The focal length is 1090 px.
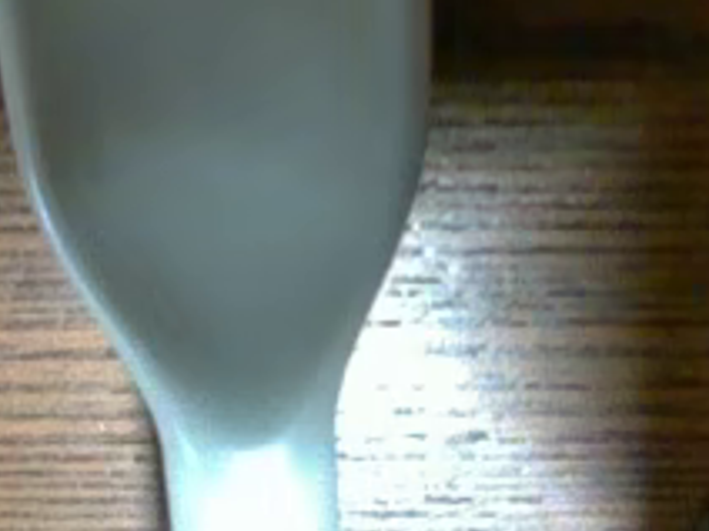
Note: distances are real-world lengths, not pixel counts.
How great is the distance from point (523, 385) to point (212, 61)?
0.041 metres

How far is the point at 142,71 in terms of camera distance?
6.3 cm

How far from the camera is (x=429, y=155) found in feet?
0.252

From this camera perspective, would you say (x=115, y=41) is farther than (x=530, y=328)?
No

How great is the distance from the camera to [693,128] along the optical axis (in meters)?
0.079

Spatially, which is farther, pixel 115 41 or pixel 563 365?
pixel 563 365

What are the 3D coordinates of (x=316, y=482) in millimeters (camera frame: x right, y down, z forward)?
(-3, 17, 86)

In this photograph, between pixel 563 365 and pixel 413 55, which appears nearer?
pixel 413 55

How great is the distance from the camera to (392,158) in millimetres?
68

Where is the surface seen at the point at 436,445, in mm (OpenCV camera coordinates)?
(6, 15, 95)

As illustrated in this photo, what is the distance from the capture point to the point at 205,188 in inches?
2.65

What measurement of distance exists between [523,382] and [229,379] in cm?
2.8

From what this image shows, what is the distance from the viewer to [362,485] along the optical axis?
97 millimetres

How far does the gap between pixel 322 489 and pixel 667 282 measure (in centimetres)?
3.0

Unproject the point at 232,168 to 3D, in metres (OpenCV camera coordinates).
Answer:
(-0.008, -0.006, 0.067)

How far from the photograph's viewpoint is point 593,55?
74 mm

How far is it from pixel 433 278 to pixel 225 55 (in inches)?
1.08

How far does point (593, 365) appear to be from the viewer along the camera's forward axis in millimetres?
92

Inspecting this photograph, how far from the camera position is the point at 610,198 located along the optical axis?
8.2cm
